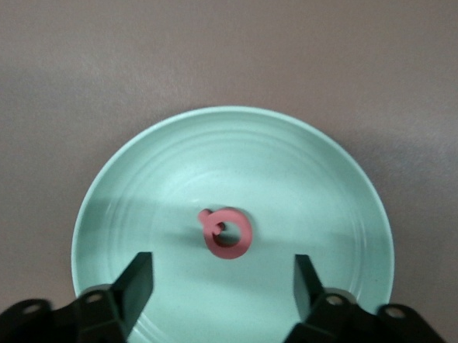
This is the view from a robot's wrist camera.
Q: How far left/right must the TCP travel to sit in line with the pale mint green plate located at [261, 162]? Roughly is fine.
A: 2 centimetres to the right
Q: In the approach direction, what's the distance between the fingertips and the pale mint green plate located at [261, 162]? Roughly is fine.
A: about 4 centimetres
